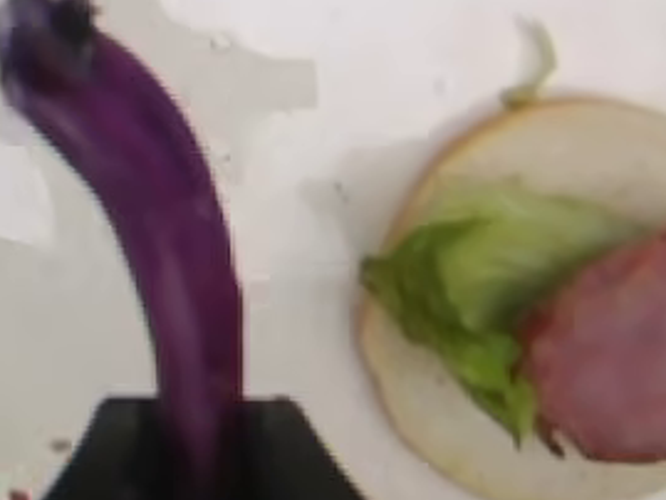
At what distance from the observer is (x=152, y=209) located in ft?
0.345

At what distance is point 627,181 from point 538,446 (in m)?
0.060

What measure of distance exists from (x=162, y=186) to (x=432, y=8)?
15.9cm

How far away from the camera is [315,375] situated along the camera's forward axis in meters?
0.270

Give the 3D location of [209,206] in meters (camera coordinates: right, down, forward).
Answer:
(-0.011, -0.004, 0.108)

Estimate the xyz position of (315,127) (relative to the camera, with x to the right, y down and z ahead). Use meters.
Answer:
(-0.004, -0.026, 0.255)

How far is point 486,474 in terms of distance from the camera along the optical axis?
10.65 inches

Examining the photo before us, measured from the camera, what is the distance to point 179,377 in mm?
108

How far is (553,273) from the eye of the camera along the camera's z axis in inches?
9.56

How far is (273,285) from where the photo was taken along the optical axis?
0.263 metres

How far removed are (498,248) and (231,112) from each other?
61 millimetres

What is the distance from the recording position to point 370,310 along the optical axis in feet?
0.841

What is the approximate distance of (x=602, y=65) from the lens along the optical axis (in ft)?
0.865

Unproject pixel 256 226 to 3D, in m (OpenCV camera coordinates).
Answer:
(-0.016, -0.005, 0.258)

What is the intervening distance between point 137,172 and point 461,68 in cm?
16.3

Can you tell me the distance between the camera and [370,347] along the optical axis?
258mm

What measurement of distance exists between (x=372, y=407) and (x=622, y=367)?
5.6cm

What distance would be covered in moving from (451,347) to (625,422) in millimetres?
54
